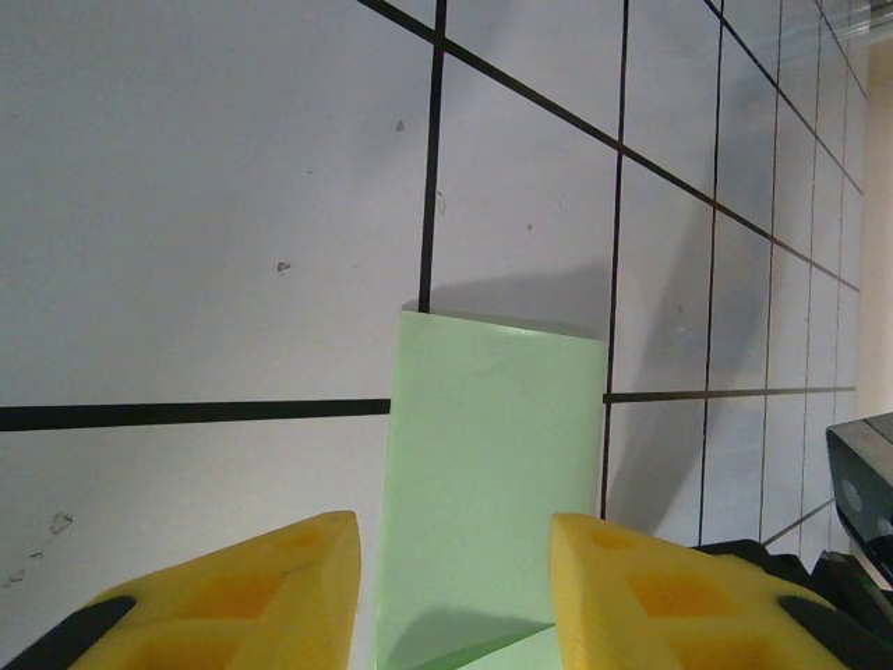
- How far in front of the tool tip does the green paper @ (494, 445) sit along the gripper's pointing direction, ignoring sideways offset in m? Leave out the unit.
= 0.069
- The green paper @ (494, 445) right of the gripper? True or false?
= true
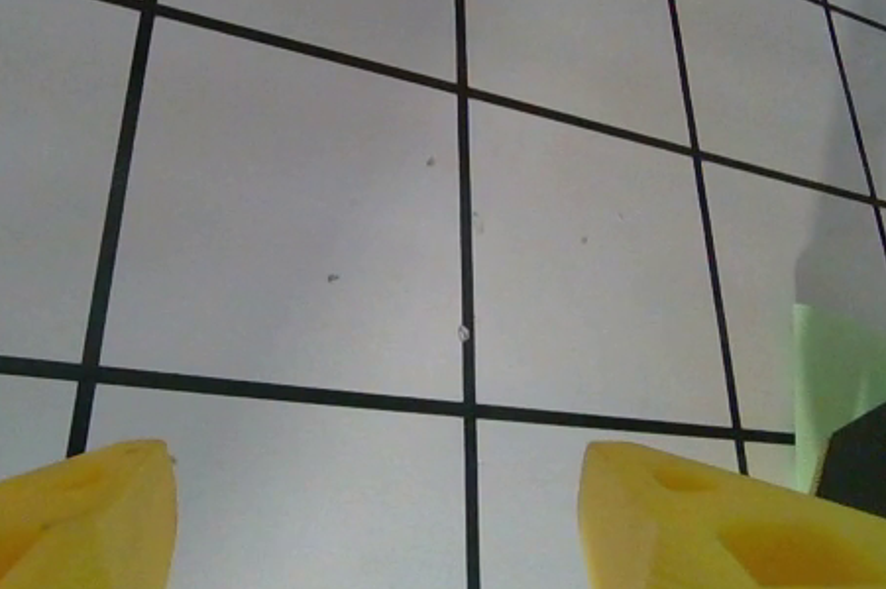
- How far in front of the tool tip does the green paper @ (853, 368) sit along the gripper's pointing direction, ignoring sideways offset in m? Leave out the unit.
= 0.157
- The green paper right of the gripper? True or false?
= true
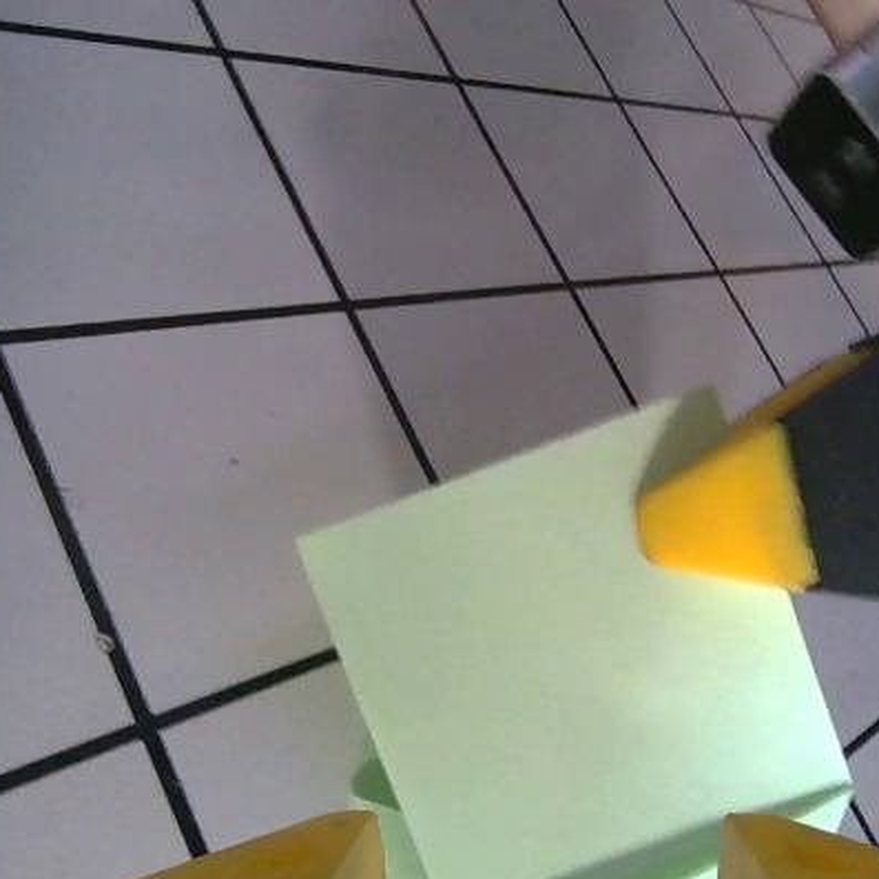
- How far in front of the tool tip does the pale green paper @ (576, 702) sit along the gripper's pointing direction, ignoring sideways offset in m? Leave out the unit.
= 0.086
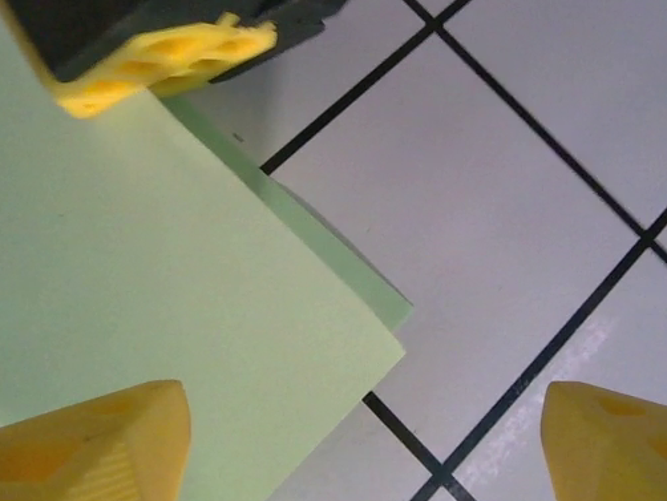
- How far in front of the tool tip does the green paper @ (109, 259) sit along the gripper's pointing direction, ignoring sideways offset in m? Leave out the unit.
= 0.060
